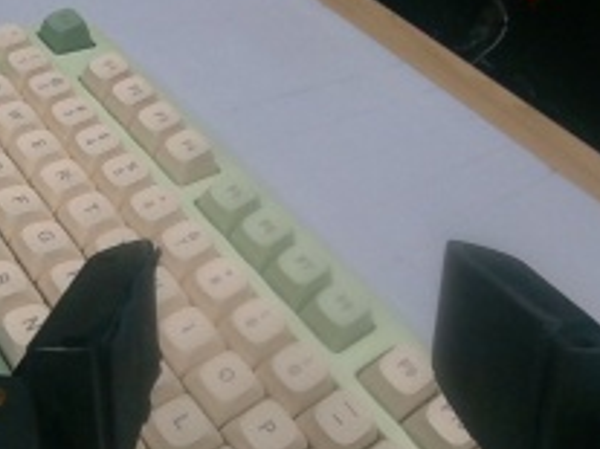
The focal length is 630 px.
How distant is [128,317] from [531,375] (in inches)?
2.07

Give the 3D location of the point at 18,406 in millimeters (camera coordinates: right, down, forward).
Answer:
(-31, 20, 65)

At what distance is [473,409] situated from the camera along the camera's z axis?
0.094m

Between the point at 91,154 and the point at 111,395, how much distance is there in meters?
0.167

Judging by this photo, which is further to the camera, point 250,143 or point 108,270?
point 250,143

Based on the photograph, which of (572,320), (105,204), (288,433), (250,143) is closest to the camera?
(572,320)

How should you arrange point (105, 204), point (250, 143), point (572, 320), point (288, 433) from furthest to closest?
point (250, 143) → point (105, 204) → point (288, 433) → point (572, 320)

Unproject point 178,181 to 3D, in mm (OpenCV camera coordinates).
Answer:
(-45, -16, 232)

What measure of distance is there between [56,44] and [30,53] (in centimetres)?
1.9

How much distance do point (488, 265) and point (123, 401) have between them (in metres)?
0.057

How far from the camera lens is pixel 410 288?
0.273 m

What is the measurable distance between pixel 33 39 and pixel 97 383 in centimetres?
23.9

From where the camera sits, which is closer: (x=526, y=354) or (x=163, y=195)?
(x=526, y=354)

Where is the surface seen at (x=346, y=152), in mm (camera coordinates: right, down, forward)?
(23, -37, 335)

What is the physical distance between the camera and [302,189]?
30.1 cm

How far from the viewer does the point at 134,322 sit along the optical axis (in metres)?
0.083

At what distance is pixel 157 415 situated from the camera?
6.32 inches

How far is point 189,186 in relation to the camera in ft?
0.763

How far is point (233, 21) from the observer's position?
15.91 inches

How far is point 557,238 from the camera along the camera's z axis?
1.090ft

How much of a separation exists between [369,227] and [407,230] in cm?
1.9

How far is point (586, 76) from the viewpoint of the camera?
1639 millimetres

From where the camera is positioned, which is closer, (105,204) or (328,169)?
(105,204)
